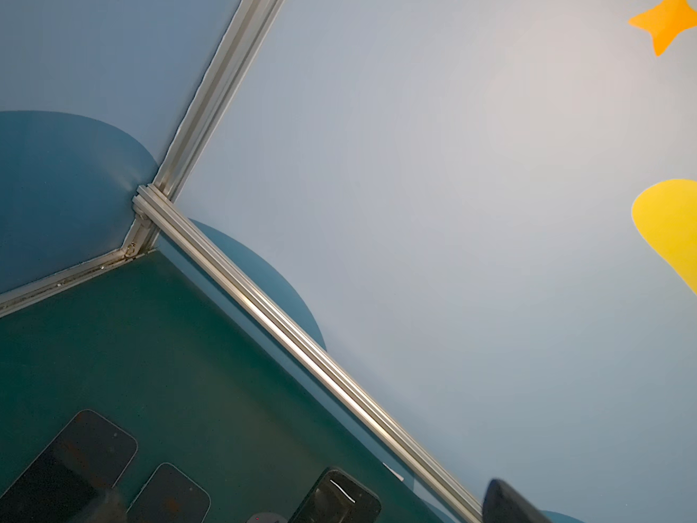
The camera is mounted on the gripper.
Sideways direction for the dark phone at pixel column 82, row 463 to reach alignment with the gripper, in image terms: right.
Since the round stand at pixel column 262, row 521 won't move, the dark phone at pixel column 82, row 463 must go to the right in the image to meet it.
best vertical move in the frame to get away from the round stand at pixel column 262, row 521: up
